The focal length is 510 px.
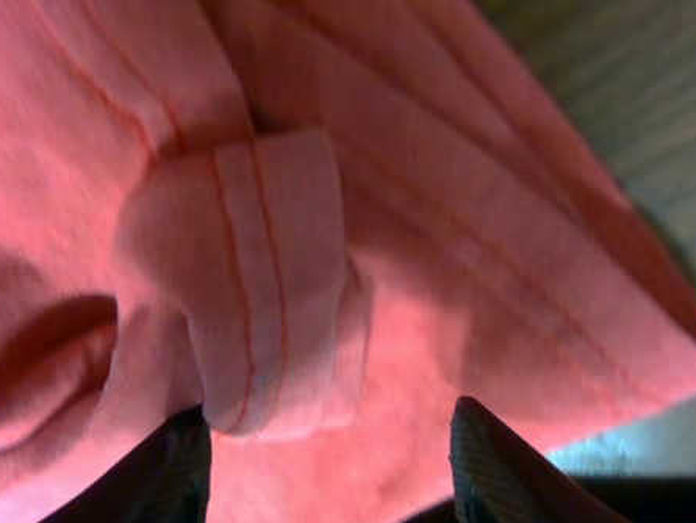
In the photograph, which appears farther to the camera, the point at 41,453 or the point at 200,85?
the point at 41,453

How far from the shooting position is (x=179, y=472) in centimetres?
7.5

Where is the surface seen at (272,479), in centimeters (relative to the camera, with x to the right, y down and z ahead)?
(-2.0, 5.8, 13.4)

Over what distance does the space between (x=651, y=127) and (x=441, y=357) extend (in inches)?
2.27

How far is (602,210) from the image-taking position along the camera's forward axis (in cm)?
9.3

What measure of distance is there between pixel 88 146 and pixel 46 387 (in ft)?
0.201

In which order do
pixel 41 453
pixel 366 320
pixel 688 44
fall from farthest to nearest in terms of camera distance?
pixel 41 453
pixel 366 320
pixel 688 44

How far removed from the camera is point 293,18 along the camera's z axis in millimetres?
86

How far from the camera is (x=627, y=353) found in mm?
101

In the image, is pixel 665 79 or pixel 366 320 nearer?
pixel 665 79

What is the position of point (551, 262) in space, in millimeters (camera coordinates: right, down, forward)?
(38, 0, 96)

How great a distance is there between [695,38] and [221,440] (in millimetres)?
128

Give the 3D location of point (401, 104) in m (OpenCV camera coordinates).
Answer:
(0.009, -0.028, 0.089)

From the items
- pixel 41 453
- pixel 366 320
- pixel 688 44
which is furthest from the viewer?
pixel 41 453

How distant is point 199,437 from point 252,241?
0.035 m

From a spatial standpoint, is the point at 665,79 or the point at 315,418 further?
the point at 315,418

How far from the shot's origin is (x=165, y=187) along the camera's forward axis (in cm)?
9.0

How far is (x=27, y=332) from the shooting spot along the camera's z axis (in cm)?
11.7

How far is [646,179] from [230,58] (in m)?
0.077

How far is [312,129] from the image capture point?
0.090 metres

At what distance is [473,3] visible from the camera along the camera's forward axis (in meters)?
0.084

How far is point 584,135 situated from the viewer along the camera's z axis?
0.294ft

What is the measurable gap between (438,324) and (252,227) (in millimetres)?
42
